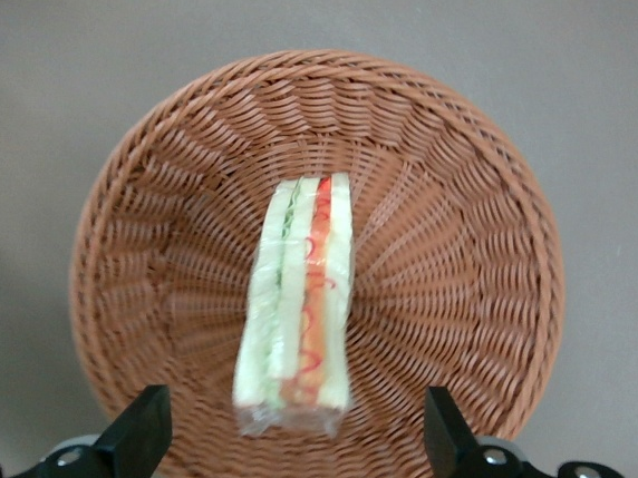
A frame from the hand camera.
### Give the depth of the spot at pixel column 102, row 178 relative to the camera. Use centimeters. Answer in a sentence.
Along the camera's viewing axis, the spot at pixel column 102, row 178 is 25.2 cm out.

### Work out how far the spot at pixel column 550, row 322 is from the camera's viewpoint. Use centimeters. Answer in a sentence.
Seen from the camera, the spot at pixel column 550, row 322 lies at a depth of 24.9 cm.

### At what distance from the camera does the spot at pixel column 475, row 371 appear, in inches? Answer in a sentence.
In camera coordinates, the spot at pixel column 475, row 371 has a depth of 11.3 in.

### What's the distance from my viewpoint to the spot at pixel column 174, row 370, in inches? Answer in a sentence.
The z-distance from the camera to the spot at pixel column 174, row 370 is 11.9 in.

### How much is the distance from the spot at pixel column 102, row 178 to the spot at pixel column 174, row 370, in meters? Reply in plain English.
Straight-line distance, the spot at pixel column 102, row 178 to the spot at pixel column 174, row 370: 0.138 m.

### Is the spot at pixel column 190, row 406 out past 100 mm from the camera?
yes

